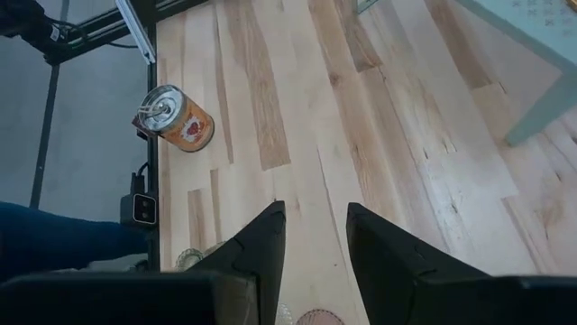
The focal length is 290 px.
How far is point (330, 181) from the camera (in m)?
0.411
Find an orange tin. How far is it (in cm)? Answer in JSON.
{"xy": [173, 117], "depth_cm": 42.0}
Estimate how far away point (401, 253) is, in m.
0.067
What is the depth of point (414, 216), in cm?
36.6
